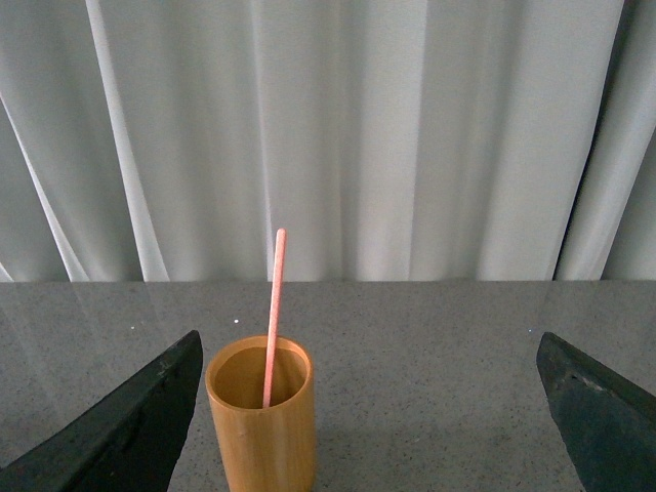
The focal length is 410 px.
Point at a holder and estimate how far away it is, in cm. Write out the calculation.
Location: (260, 414)
Endpoints: (212, 415), (313, 412)
Apparent size = √((313 − 212)² + (415 − 412)²) = 101 px
Physical size ≈ 7.3 cm
Depth = focal length × physical size ÷ apparent size = 410 × 7.3 ÷ 101 = 29.6 cm
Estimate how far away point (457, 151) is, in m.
0.547
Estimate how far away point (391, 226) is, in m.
0.593
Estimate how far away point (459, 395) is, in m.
0.444
